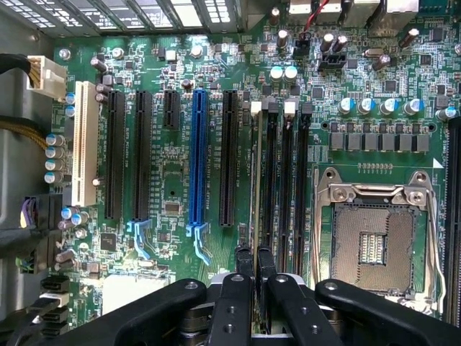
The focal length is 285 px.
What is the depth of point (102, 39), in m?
0.206
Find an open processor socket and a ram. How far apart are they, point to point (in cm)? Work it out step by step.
Open processor socket: pixel (375, 241), depth ≈ 18.2 cm
Ram: pixel (255, 181), depth ≈ 19.1 cm
Difference in the image plane ≈ 8.6 cm
Depth difference = 19.1 − 18.2 = 0.9 cm
Distance = √(difference in the image plane² + depth difference²) = √(8.6² + 0.9²) = 8.6 cm
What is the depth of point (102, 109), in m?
0.205
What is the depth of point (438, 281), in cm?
17.7
